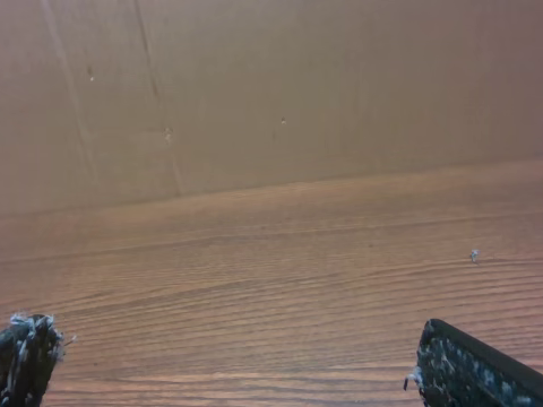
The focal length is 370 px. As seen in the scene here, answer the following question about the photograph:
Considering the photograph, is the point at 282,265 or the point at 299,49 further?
the point at 299,49

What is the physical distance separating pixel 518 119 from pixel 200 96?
488 mm

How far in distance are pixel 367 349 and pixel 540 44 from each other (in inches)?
19.94

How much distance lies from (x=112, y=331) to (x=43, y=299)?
0.13 m

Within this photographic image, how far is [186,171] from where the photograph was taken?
618 mm

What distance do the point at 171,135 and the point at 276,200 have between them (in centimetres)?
20.4

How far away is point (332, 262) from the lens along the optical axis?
0.42 meters

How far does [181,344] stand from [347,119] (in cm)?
41.5

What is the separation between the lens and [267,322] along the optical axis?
1.136ft

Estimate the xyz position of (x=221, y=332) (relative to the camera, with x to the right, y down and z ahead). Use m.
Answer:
(-0.047, 0.121, 0.340)

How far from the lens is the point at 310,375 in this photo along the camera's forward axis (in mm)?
291

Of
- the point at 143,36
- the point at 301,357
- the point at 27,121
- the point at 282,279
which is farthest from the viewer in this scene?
the point at 27,121

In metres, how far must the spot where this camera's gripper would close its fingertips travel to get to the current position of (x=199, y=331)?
0.27

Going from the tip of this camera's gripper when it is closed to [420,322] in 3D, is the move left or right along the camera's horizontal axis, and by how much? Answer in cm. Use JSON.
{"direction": "right", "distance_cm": 13.6}

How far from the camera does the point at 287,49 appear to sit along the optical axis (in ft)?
1.77

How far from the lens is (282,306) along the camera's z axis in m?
0.36

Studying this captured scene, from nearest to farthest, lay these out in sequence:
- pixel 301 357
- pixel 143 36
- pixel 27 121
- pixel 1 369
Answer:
pixel 1 369 → pixel 301 357 → pixel 143 36 → pixel 27 121

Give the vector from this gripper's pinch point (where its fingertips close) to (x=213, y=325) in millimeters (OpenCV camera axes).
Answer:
(-49, 83, 257)

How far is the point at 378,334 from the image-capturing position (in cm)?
32.2

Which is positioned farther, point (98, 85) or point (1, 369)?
point (98, 85)

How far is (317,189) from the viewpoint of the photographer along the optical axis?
0.59m

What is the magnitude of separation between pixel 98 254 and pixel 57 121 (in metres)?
0.25

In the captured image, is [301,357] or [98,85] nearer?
[301,357]

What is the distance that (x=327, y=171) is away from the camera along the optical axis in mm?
621

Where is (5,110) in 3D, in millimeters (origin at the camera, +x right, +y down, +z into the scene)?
(-440, -154, 568)

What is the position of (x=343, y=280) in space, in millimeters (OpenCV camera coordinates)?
(74, 80, 388)

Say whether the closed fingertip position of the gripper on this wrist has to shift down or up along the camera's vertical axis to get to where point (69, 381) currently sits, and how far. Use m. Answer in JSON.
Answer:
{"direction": "down", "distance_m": 0.122}
